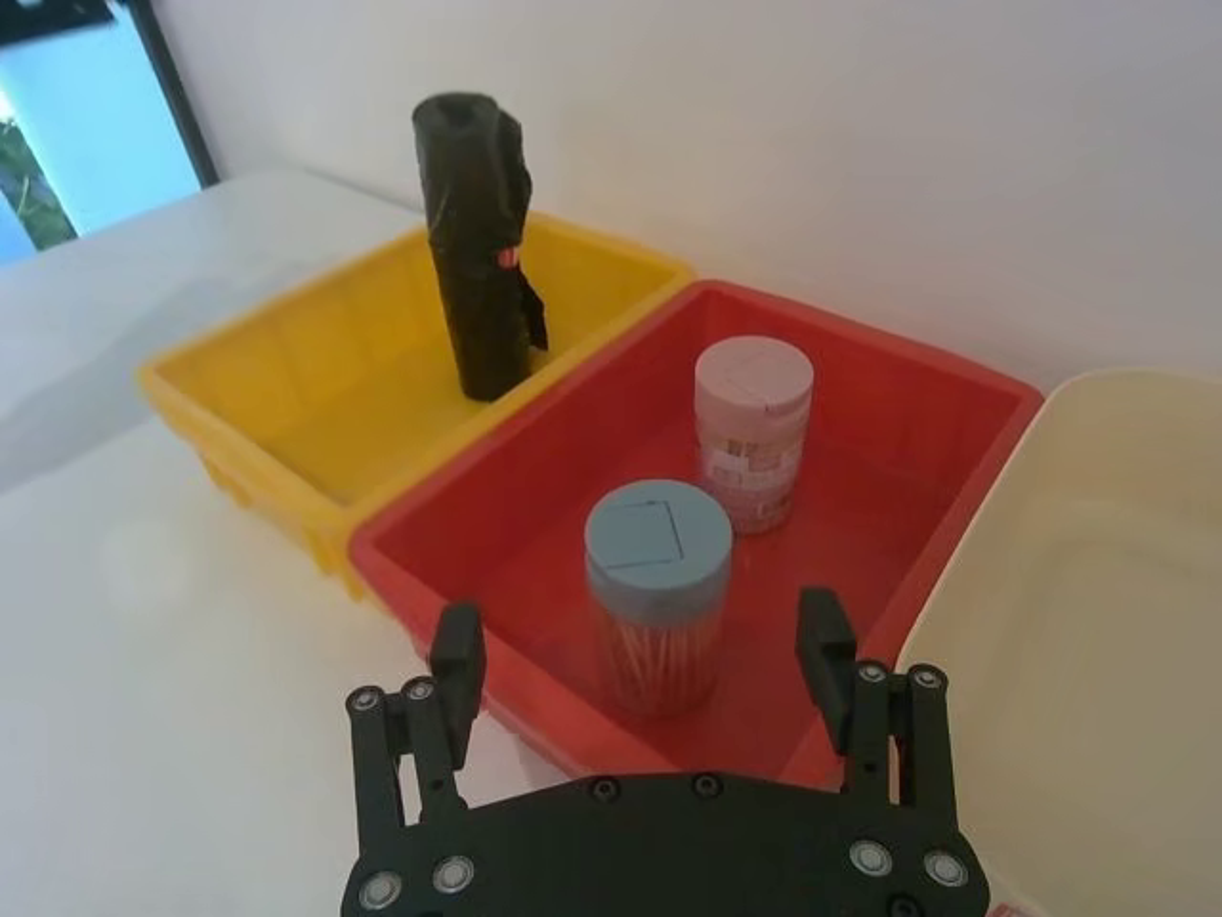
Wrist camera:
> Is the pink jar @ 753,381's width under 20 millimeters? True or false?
False.
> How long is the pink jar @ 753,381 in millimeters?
88 millimeters.
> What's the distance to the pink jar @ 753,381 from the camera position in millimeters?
306 millimeters.
